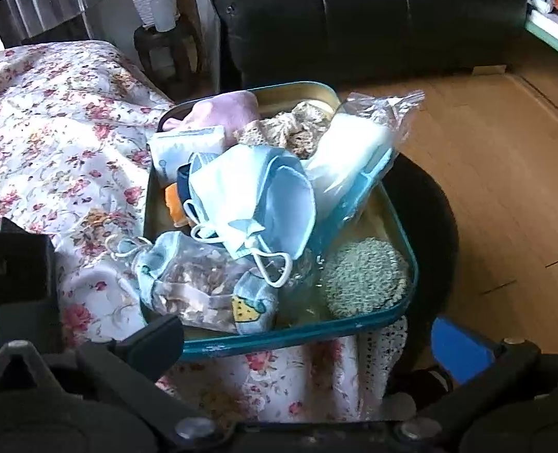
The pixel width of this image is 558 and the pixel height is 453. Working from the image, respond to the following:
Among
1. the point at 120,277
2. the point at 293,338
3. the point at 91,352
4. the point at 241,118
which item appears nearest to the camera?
the point at 91,352

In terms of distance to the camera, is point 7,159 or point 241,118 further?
point 7,159

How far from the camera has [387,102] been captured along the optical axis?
9.88 inches

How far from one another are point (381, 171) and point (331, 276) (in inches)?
3.12

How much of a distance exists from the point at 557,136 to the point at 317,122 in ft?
3.094

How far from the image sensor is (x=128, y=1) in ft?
3.160

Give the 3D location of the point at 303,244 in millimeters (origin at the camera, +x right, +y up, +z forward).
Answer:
(15, -11, 234)

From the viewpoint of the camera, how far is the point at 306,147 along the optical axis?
361 mm

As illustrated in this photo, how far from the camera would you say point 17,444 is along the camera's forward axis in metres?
0.048

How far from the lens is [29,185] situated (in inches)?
14.89

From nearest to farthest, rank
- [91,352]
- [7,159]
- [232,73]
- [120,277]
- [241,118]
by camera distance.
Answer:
[91,352], [120,277], [241,118], [7,159], [232,73]

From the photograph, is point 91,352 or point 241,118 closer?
point 91,352

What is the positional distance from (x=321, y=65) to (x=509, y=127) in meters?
0.564

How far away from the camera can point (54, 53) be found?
2.160 feet

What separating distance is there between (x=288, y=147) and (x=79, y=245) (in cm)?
21.2

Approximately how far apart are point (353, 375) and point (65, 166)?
37.0 cm

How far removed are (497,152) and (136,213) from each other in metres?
0.886

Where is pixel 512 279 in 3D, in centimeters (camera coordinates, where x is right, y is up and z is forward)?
(45.1, -10.4, 64.9)

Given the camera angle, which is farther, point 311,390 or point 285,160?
point 311,390

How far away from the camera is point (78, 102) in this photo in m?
0.479

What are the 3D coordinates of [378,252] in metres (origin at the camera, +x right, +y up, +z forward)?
(0.065, -0.017, 0.245)

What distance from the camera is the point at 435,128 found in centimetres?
94.6

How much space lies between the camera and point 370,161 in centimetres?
25.3
